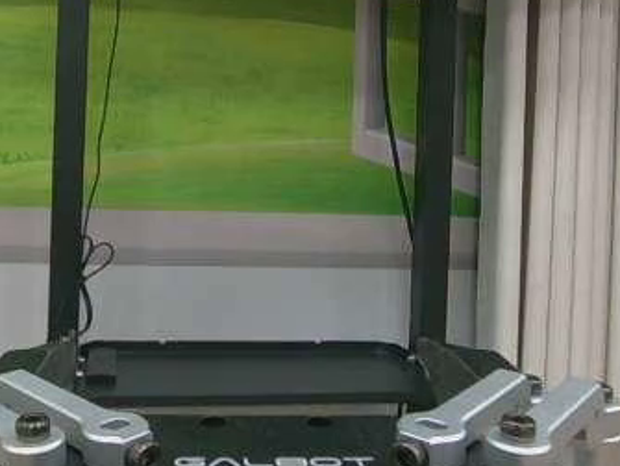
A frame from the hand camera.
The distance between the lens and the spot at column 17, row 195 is 102.6 cm.
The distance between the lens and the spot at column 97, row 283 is 106.6 cm.
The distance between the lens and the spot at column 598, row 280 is 109.8 cm.
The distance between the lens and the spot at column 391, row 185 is 115.9 cm.
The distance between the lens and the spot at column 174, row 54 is 106.1 cm.
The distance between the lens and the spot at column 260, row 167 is 110.7 cm.
